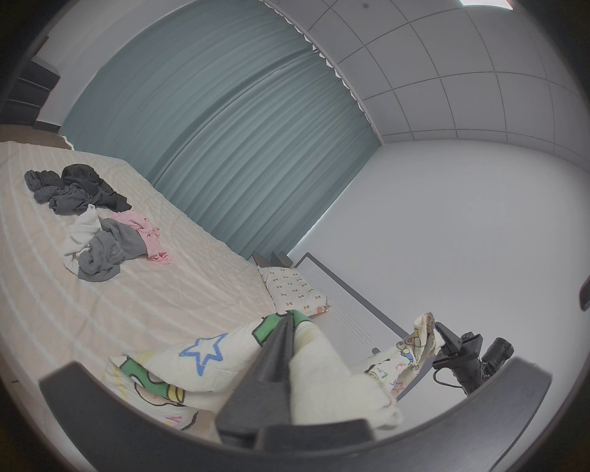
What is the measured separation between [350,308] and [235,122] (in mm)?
1913

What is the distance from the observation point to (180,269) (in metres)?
0.613

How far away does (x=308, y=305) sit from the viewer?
1052 mm

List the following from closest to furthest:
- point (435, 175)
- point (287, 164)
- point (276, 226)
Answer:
point (435, 175) < point (287, 164) < point (276, 226)

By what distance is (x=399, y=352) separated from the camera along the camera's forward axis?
179 millimetres

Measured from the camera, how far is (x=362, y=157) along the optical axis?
203.8 cm

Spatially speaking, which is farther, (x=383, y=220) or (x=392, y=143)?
(x=392, y=143)

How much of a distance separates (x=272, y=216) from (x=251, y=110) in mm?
1170

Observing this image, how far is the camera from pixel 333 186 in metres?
1.994

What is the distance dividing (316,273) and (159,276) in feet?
3.986

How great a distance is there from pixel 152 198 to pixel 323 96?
210.3 centimetres

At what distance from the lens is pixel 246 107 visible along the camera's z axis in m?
1.302

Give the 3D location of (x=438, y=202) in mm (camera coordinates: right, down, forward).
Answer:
(1151, -269, 979)

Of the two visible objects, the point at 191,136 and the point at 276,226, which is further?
the point at 276,226

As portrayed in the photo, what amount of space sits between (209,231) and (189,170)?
647 millimetres

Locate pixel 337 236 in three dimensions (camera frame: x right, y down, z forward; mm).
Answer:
(447, 9, 1581)

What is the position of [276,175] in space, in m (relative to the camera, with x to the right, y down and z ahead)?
(-0.190, -0.666, 1.671)

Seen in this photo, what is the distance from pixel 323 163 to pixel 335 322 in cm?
170.9

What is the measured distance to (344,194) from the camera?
1.990m

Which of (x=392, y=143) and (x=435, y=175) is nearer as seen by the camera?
(x=435, y=175)

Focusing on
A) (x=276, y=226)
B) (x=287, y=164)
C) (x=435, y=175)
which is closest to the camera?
(x=435, y=175)

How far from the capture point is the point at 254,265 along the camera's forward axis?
59.64 inches

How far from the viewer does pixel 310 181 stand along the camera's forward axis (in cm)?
185.1
